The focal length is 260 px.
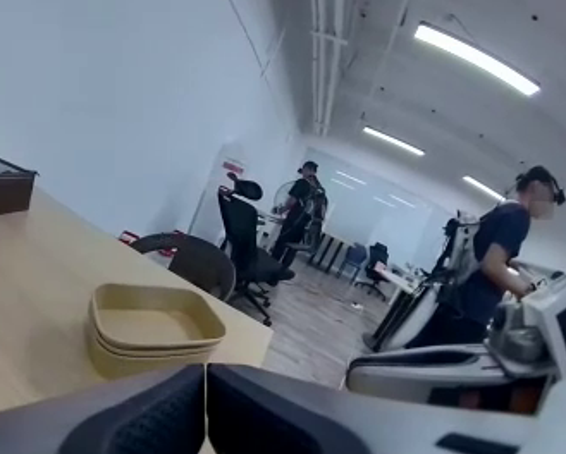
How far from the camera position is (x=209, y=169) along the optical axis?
2.222 meters

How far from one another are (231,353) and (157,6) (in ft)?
4.822

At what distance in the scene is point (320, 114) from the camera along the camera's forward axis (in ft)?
15.492

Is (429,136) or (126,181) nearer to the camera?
(126,181)

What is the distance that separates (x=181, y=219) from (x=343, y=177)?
3937mm

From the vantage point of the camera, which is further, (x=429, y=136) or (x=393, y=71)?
(x=429, y=136)

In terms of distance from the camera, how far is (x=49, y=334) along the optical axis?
20.9 centimetres

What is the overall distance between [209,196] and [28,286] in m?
2.125

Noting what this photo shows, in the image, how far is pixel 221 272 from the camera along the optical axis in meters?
1.122

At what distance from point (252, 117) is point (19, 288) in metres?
2.755

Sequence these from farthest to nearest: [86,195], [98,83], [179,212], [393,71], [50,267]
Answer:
[393,71] → [179,212] → [86,195] → [98,83] → [50,267]

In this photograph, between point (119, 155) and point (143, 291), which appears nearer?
point (143, 291)

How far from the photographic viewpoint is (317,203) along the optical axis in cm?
323.5

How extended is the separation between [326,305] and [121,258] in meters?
3.309

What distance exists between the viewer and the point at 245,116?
98.66 inches

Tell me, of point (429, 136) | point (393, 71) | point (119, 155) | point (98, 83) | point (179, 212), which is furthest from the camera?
point (429, 136)

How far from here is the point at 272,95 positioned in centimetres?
299.3

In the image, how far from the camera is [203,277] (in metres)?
1.138

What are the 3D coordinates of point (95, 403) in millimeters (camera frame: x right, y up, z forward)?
(-52, -54, 54)

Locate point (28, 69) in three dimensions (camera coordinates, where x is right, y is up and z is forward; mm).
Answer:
(-788, 550, 505)

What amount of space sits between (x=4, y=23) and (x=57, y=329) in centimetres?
91.9

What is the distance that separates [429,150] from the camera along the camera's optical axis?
16.025 ft

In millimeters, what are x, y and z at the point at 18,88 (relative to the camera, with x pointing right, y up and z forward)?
(-817, 481, 496)
